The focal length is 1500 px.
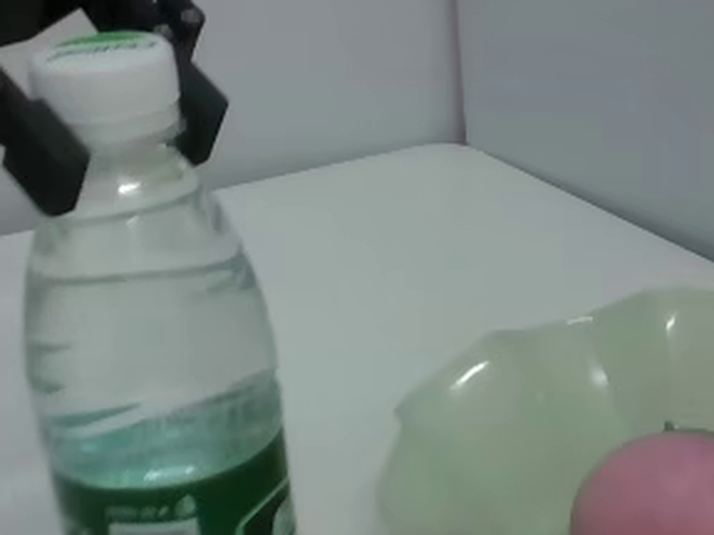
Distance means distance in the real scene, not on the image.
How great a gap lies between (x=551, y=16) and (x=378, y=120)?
15.1cm

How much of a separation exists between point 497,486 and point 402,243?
299 mm

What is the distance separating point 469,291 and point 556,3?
18.6 cm

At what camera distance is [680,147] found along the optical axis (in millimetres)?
734

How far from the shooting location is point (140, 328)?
13.87 inches

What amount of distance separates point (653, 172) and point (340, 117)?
0.227 meters

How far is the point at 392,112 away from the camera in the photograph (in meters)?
0.931

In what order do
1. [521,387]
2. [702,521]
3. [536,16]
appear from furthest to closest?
[536,16] → [521,387] → [702,521]

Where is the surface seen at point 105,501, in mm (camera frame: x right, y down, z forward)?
(-62, 57, 364)

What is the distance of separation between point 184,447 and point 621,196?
0.474 metres

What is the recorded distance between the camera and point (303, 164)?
919 mm

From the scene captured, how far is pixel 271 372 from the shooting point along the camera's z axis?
376mm

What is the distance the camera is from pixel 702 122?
71.6 centimetres

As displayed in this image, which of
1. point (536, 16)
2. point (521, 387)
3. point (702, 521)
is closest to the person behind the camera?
point (702, 521)

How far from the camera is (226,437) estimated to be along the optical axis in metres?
0.364

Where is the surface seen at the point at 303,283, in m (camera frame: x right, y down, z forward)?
(-0.026, 0.008, 0.737)

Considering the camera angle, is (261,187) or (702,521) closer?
(702,521)

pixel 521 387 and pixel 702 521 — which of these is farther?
pixel 521 387

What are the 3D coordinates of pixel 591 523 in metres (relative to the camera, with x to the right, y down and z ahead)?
(0.068, 0.074, 0.431)

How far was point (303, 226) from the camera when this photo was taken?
0.814 m

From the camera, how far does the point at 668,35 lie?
0.726m

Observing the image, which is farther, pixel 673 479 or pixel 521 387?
pixel 521 387

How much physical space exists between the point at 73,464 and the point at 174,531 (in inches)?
1.17
